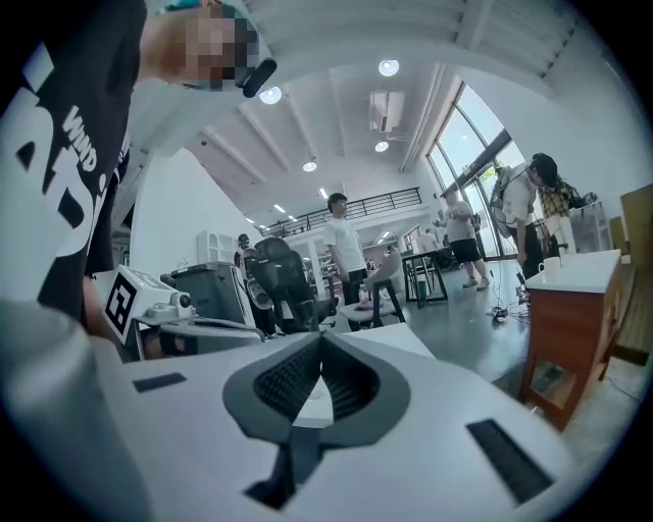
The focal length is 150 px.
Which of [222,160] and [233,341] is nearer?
[233,341]

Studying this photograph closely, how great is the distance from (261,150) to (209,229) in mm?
4405

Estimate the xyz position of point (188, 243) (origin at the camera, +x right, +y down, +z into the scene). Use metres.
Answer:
(-2.268, -0.269, 2.040)

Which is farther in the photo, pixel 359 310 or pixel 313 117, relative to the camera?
pixel 313 117

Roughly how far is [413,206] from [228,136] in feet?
24.417

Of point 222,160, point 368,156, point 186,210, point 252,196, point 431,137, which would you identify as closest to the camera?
point 186,210

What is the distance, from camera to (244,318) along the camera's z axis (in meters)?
1.412

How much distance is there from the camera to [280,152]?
518.7 cm

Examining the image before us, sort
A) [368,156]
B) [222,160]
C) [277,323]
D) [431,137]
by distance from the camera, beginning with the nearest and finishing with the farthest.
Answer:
[277,323] → [431,137] → [222,160] → [368,156]

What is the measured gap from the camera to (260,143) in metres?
4.660

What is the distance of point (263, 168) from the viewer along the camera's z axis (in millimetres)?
5855

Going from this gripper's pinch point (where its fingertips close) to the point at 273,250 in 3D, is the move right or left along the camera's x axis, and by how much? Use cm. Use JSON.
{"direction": "left", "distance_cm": 36.7}

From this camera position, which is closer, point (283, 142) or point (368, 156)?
point (283, 142)

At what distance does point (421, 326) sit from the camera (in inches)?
53.73

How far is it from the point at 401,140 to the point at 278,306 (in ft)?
21.757

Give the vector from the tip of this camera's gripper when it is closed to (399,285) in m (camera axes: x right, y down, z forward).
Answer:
(0.473, 0.116, 0.813)

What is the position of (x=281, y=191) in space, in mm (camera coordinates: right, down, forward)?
(-2013, -3065, 6445)

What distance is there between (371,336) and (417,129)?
609.6 cm

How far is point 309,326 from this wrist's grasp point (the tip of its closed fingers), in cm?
111.2

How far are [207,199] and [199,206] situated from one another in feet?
1.065

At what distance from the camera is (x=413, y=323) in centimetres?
149.6

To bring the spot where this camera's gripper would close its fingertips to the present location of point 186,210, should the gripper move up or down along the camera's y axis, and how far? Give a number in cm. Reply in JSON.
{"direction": "up", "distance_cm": 88.6}

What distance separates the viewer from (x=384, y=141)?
15.650ft

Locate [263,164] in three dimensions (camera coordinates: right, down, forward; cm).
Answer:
(-262.3, -400.1, 565.5)

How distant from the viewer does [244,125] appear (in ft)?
12.181

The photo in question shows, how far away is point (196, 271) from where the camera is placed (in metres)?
1.116

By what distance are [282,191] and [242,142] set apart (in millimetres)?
2608
